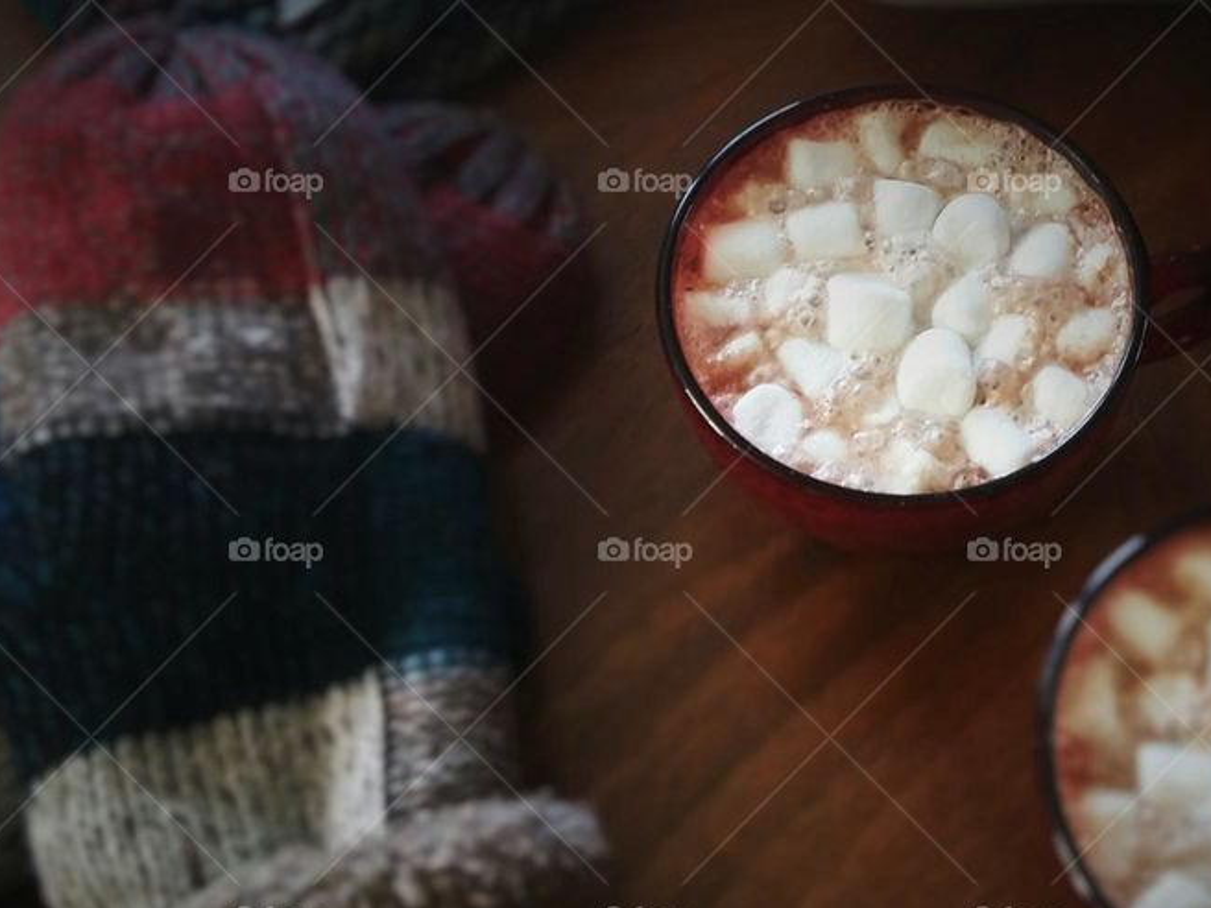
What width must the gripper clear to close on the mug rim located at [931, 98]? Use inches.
about 3.8 in
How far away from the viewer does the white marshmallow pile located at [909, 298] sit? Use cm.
about 47.6 cm
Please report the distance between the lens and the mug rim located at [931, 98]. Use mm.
about 478 mm
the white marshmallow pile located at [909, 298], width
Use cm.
about 9.0 cm
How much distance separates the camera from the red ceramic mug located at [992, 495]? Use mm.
about 451 mm
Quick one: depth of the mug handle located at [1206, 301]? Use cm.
about 47.7 cm
